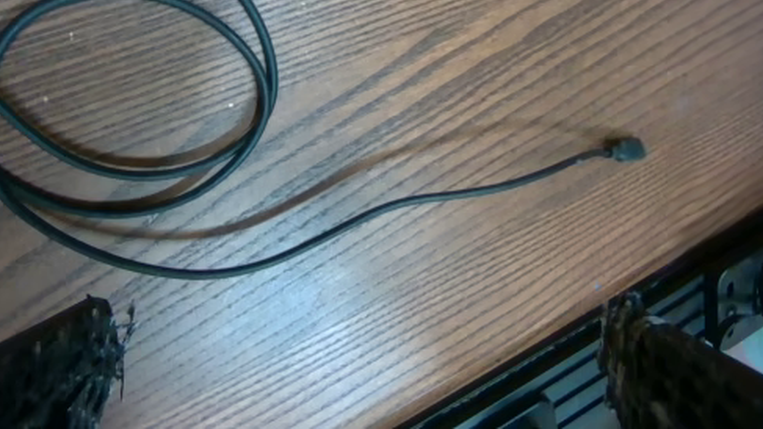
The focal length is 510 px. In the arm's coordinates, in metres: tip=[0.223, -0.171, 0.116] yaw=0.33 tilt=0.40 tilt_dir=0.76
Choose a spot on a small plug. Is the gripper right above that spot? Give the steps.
Small plug: at (625, 147)
Going straight down, the gripper lands at: (256, 147)
Offset right in the image: about 0.199 m
Offset up in the image: about -0.018 m
Image right, in the arm's axes = (cos(yaw), sin(yaw)) = (cos(0.33), sin(0.33)) = (0.946, 0.324)
Image up, in the arm's axes = (-sin(yaw), cos(yaw)) = (-0.324, 0.946)
Move = offset right * image right + offset up * image up = 0.199 * (0.946, 0.324) + (-0.018) * (-0.324, 0.946) = (0.194, 0.047) m
New position = tip + move = (0.223, -0.171) + (0.194, 0.047) = (0.417, -0.124) m
Distance to move = sqrt(0.194^2 + 0.047^2) = 0.200 m
Lined up (within 0.02 m)? 0.200 >= 0.02, so no
